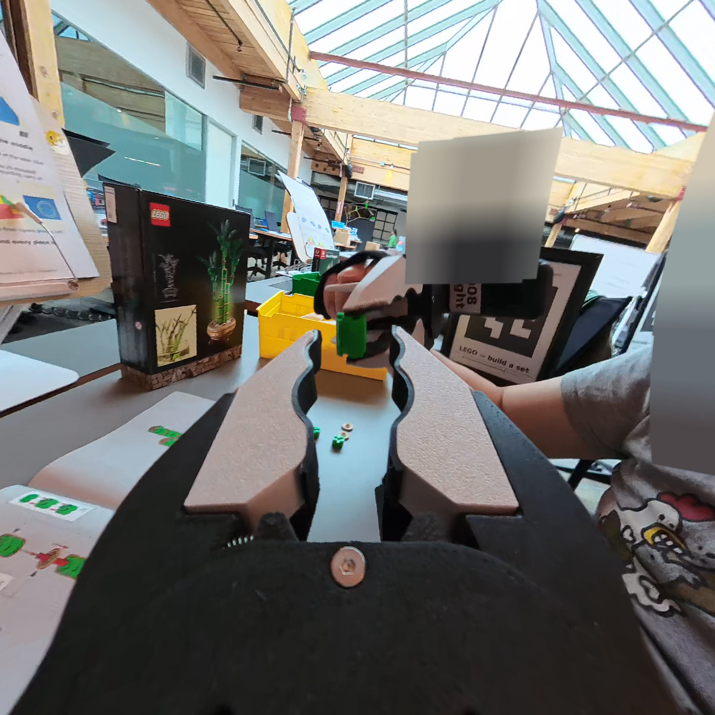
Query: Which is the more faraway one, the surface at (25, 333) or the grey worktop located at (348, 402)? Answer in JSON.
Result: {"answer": "surface at (25, 333)"}
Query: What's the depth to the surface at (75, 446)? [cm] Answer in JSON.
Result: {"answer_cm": 31.7}
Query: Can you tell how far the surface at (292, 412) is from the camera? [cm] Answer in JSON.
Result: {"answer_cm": 8.7}
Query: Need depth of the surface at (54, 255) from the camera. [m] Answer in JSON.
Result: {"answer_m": 0.353}
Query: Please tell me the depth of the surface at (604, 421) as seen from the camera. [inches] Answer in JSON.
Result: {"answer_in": 13.3}
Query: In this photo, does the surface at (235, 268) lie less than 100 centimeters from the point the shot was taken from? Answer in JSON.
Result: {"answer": true}
